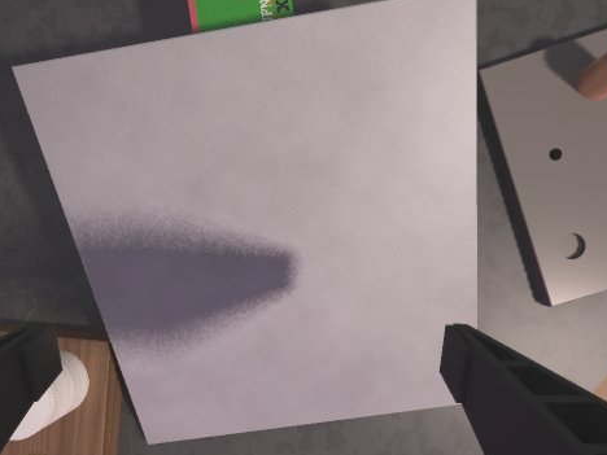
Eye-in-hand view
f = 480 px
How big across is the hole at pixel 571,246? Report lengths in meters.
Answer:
0.012 m
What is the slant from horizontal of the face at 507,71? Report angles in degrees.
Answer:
0 degrees
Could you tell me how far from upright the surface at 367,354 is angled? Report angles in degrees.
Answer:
67 degrees
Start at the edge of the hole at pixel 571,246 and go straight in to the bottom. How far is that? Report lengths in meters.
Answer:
0.003 m
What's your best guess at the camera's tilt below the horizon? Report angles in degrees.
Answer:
86 degrees
